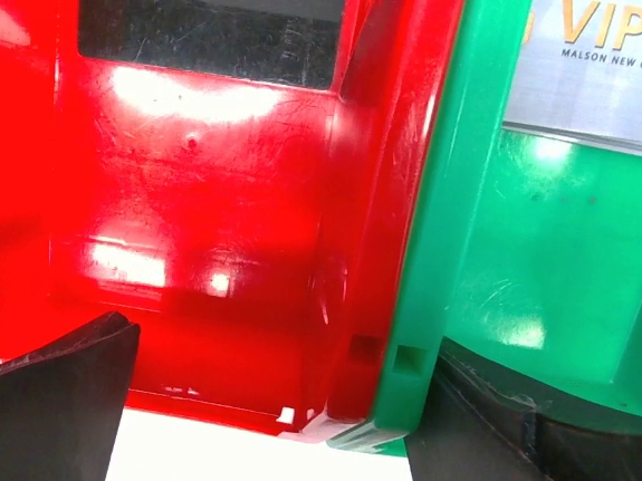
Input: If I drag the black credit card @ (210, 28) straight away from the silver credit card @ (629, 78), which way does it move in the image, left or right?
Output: left
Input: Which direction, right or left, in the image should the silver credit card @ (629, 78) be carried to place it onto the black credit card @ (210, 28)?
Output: left
